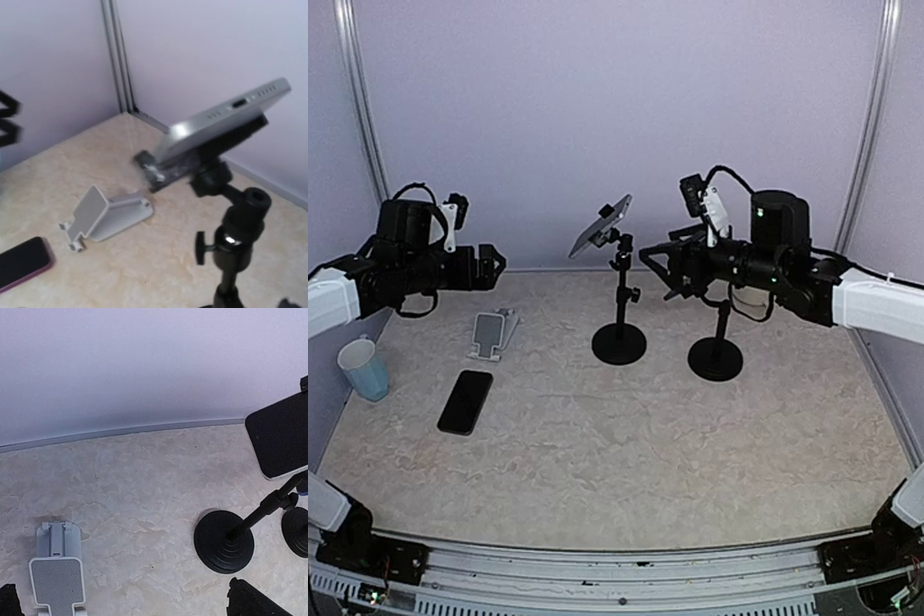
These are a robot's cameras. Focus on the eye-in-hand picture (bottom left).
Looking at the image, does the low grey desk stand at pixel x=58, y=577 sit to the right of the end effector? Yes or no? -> No
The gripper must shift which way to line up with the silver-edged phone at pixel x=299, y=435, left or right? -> Right
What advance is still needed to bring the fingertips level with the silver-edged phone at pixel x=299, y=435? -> 4.1 inches
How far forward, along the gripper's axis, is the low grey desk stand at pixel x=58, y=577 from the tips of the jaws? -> 5.2 inches
